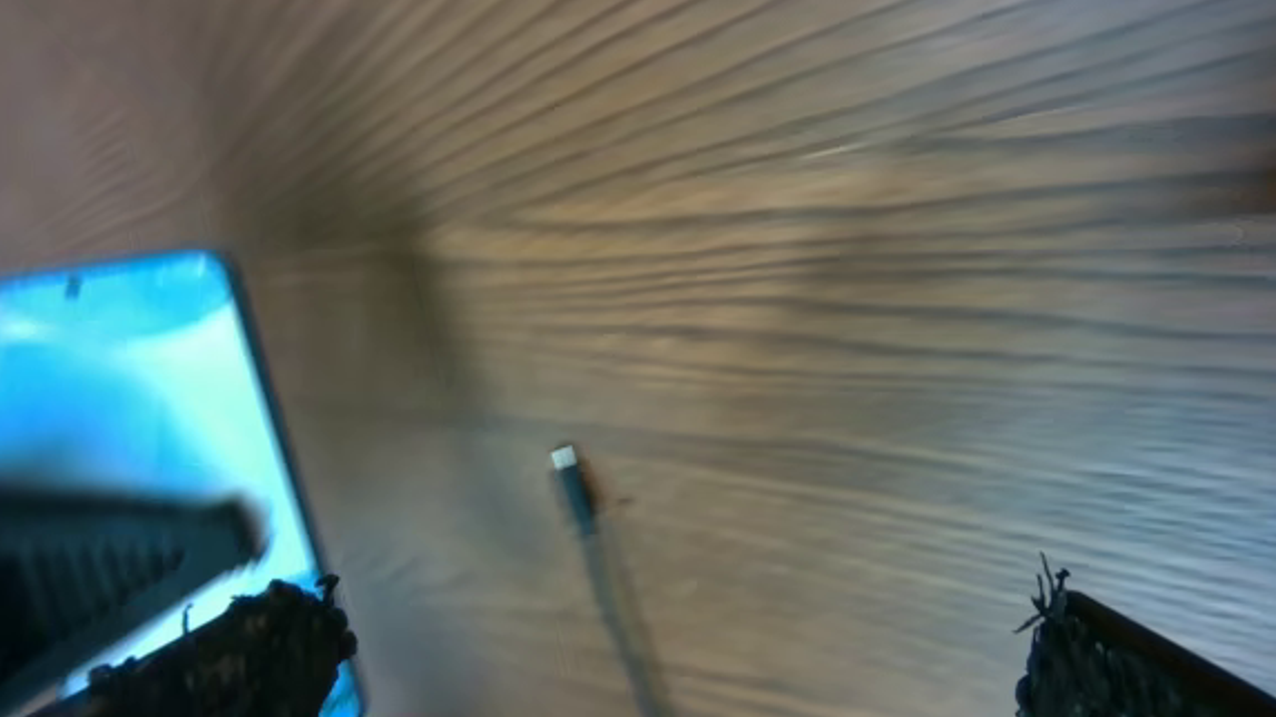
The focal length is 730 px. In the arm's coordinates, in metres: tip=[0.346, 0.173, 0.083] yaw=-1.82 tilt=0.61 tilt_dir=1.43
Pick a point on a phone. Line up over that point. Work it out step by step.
Phone: at (130, 406)
Spot straight below the gripper: (928, 358)
Error right in the picture: about -0.178 m
Error up in the picture: about -0.025 m
Picture right, in the arm's axes = (cos(yaw), sin(yaw)) = (cos(-1.82), sin(-1.82)) = (-0.247, -0.969)
Picture up, in the arm's axes = (-sin(yaw), cos(yaw)) = (0.969, -0.247)
Move = error right * picture right + error up * picture up = -0.178 * (-0.247, -0.969) + (-0.025) * (0.969, -0.247) = (0.020, 0.179) m
New position = tip + move = (0.346, 0.173) + (0.020, 0.179) = (0.366, 0.352) m
Length of the move = sqrt(0.020^2 + 0.179^2) = 0.180 m
Lined up already (within 0.02 m)? 0.180 >= 0.02, so no
